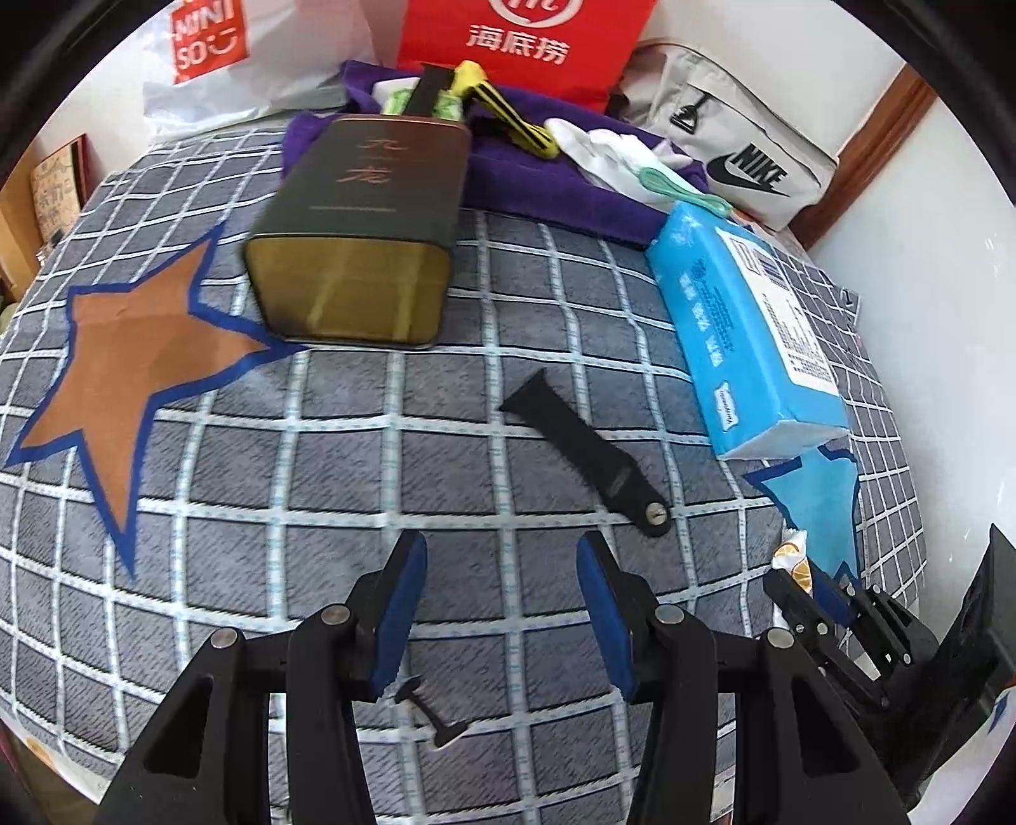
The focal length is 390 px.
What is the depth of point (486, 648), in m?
0.127
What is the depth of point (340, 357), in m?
0.155
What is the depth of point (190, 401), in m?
0.127
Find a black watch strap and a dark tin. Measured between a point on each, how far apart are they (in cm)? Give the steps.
Black watch strap: at (585, 457), depth ≈ 16.7 cm
Dark tin: at (361, 234), depth ≈ 10.7 cm
Difference across the image ≈ 11.0 cm
Depth difference = 16.7 − 10.7 = 6.0 cm
Distance = √(difference across the image² + depth difference²) = √(11.0² + 6.0²) = 12.5 cm
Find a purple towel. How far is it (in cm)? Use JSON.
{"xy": [540, 184], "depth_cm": 19.9}
